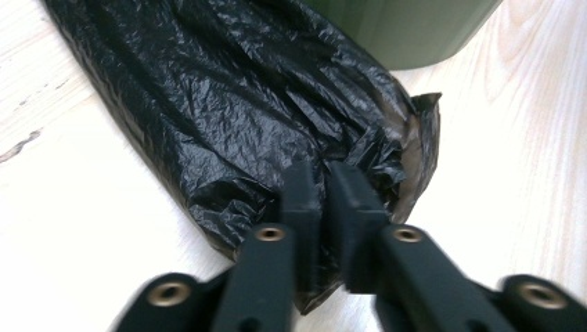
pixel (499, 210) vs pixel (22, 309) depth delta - 26 mm
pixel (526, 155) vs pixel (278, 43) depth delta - 34 mm
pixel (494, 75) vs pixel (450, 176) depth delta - 33 mm
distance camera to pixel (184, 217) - 137 mm
